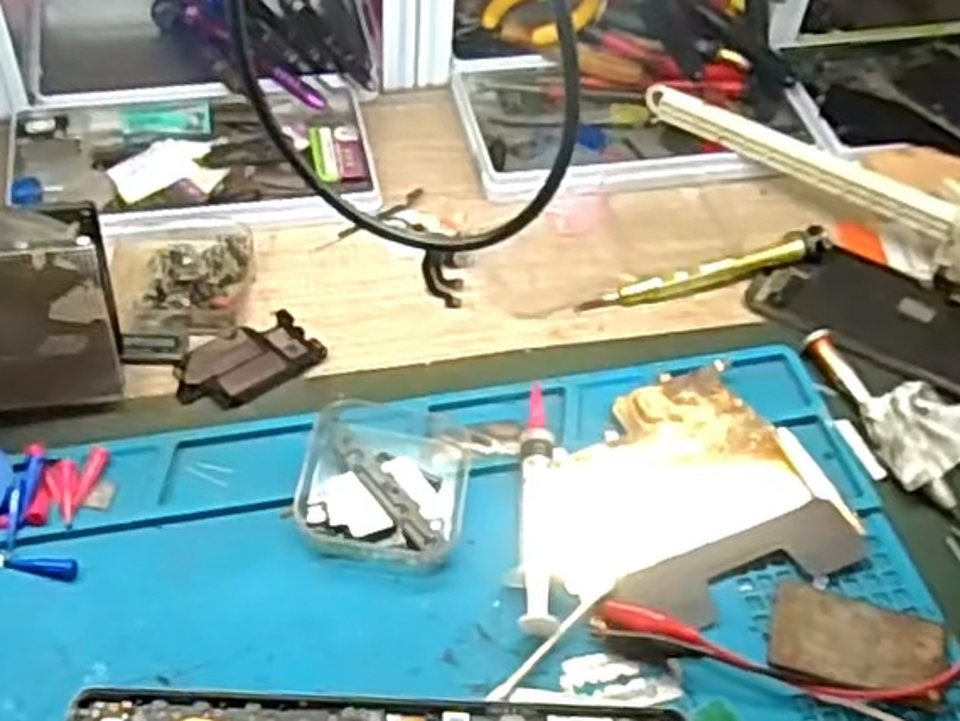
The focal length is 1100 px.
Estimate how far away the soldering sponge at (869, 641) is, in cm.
39.8
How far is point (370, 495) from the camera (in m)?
0.419
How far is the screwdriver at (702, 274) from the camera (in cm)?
51.5
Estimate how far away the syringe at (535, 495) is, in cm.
42.3
